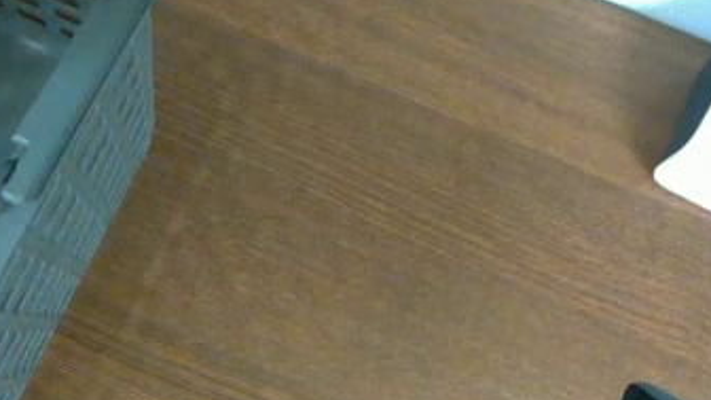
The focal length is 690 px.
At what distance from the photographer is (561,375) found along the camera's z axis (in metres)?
0.518

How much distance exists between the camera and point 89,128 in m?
0.294

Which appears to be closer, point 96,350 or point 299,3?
point 96,350

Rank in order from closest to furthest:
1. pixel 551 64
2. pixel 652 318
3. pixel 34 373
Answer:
pixel 34 373 < pixel 652 318 < pixel 551 64

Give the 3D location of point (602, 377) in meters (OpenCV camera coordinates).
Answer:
(0.177, 0.129, 0.522)

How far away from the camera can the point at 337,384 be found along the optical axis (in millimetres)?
493

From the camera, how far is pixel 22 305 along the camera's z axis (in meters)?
0.317

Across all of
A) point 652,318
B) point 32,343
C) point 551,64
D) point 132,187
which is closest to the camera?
point 32,343

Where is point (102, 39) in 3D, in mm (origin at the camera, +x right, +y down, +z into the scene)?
(-90, -57, 234)

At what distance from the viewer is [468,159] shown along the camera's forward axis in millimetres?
548

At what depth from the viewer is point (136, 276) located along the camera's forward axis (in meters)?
0.489

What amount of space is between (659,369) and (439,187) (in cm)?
20.6

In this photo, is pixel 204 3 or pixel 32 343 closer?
pixel 32 343

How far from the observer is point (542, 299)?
20.85 inches

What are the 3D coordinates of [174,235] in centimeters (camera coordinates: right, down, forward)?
(-13.5, 2.7, 50.0)

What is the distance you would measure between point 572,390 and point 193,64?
1.230ft

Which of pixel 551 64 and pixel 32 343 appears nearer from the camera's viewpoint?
pixel 32 343

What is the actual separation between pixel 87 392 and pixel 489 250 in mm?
310

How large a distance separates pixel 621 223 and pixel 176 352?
350mm

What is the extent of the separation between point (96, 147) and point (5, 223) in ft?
0.352

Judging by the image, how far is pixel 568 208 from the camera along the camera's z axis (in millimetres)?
550

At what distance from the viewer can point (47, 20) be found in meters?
0.477

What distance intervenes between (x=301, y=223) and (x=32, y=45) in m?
0.244
